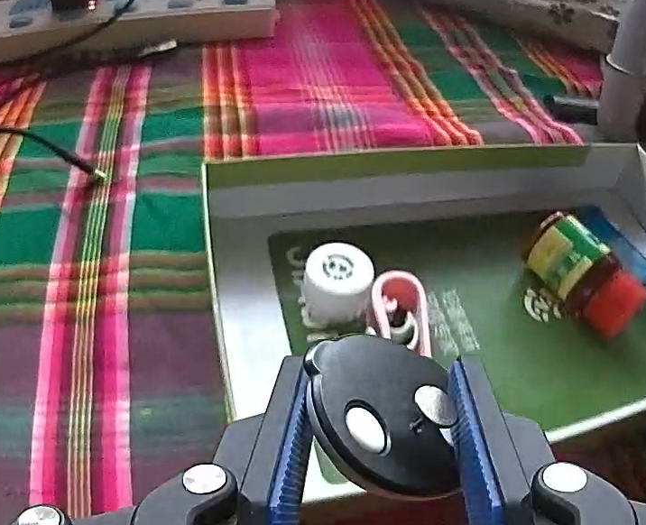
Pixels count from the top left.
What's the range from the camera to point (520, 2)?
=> About 43.3 cm
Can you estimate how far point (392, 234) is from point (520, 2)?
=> About 31.2 cm
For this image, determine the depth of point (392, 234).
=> About 25.9 cm
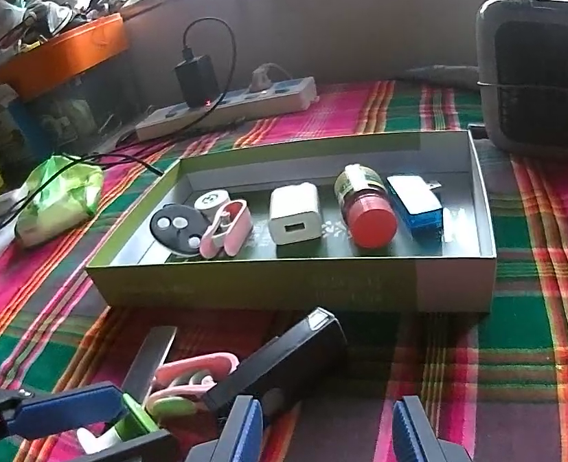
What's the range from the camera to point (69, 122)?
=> About 65.3 cm
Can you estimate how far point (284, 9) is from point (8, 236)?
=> About 51.1 cm
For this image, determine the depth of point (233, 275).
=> About 21.7 cm
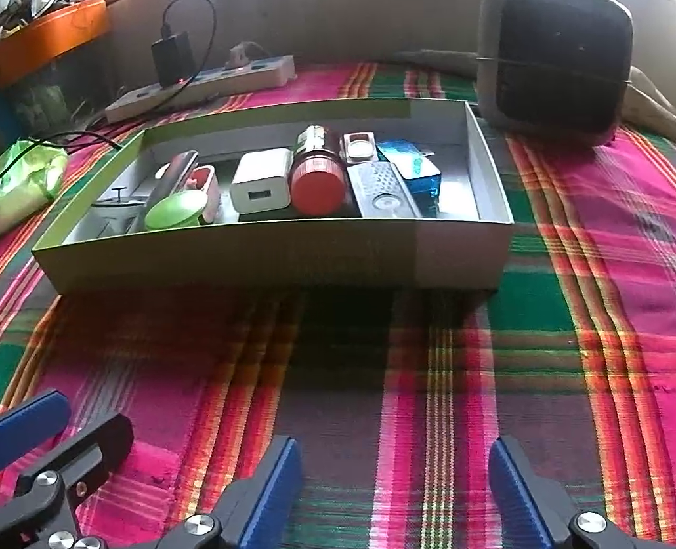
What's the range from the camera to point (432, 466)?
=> About 11.2 cm
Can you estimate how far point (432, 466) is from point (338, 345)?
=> About 5.8 cm
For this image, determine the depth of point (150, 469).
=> About 12.0 cm
